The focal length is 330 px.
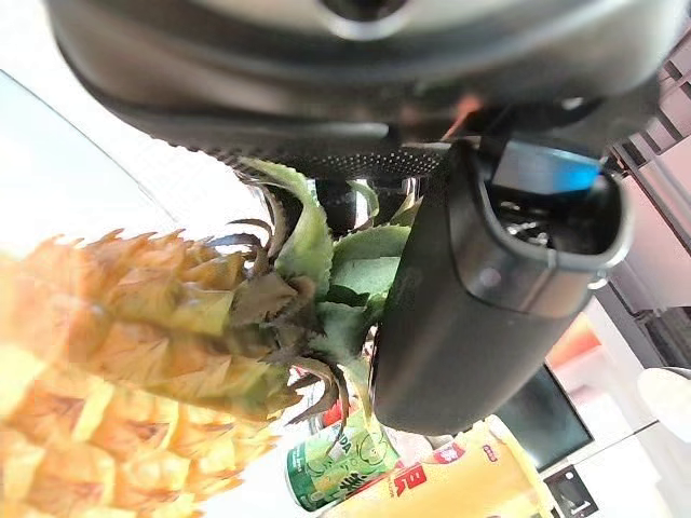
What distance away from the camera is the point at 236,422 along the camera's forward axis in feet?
0.283

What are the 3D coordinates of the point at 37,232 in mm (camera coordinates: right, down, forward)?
(-223, -27, 224)

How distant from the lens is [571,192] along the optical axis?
2.34 inches

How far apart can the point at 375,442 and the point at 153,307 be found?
0.286m

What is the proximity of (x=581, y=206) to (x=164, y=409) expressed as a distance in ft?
0.341

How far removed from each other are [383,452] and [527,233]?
11.96 inches

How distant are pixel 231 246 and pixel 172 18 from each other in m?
0.070

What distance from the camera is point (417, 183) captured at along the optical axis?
0.281ft

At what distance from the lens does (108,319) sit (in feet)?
0.271

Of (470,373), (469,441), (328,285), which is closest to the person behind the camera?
(470,373)

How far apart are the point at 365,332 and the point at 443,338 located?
36 millimetres

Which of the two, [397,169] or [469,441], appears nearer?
[397,169]

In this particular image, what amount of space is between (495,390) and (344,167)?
6.0 cm

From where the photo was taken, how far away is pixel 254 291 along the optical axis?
0.092 metres

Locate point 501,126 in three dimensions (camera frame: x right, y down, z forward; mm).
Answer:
(24, -25, 56)

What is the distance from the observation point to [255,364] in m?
0.089

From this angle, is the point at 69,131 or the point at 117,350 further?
the point at 69,131

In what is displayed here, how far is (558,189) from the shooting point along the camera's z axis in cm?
5.9

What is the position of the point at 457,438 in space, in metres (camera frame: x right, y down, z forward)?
(0.078, 0.134, 0.263)

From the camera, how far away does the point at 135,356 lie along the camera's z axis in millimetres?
81

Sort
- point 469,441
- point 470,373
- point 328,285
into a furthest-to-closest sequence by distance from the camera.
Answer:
point 469,441, point 328,285, point 470,373

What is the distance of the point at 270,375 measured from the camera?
8.9 centimetres

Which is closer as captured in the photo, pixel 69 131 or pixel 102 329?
pixel 102 329
